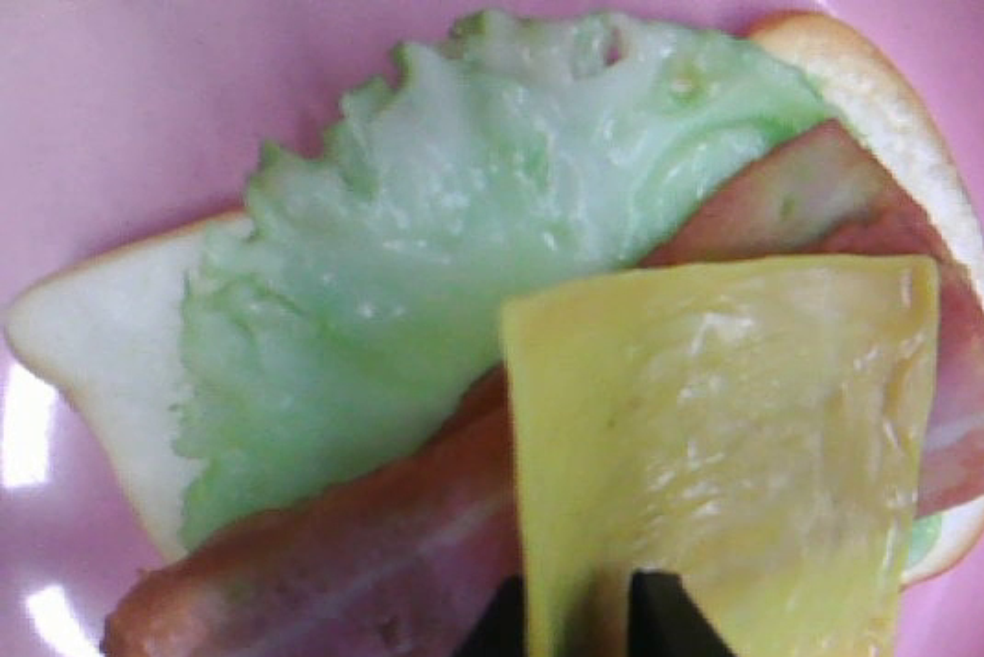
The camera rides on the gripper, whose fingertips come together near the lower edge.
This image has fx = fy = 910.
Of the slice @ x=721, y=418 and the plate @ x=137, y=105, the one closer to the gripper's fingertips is the slice.
